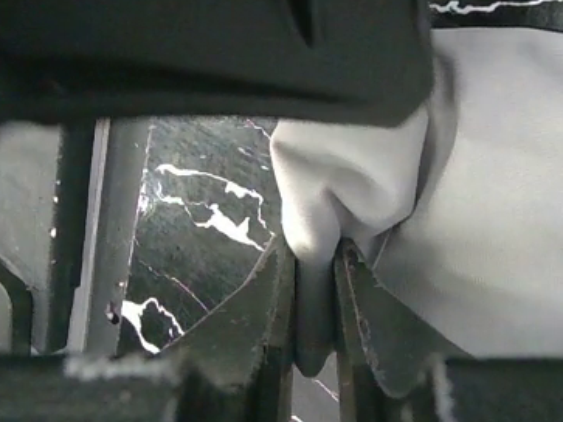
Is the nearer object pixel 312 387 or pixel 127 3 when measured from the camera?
pixel 127 3

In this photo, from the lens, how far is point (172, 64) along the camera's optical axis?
64 millimetres

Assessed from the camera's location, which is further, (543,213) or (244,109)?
(543,213)

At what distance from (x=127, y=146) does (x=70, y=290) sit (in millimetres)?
79

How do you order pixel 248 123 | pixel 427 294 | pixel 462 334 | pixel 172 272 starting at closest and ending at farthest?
pixel 462 334, pixel 427 294, pixel 248 123, pixel 172 272

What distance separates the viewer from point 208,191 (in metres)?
0.185

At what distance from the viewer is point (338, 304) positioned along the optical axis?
0.113 metres

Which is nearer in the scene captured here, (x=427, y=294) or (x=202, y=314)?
(x=202, y=314)

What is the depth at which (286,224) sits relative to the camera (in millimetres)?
132

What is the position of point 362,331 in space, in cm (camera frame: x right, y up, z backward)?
(1.2, -1.8, -9.1)

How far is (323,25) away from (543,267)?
0.245 feet

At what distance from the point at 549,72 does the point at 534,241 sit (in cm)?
3.4

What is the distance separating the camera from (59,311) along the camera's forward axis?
0.273 m

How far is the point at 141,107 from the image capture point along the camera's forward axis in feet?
0.201

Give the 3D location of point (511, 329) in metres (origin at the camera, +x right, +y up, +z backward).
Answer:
(0.050, -0.026, -0.132)

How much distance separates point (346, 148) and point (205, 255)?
0.258 feet

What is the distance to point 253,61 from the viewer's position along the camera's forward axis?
0.237 ft

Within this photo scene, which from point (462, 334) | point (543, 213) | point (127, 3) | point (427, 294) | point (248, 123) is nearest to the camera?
point (127, 3)

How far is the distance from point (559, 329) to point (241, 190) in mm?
92

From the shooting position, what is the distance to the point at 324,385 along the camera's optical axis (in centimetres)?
17.6

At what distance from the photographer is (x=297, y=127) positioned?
0.136m

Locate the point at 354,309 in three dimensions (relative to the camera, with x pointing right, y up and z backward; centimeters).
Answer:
(1.2, -1.6, -10.0)

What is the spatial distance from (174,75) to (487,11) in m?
0.079
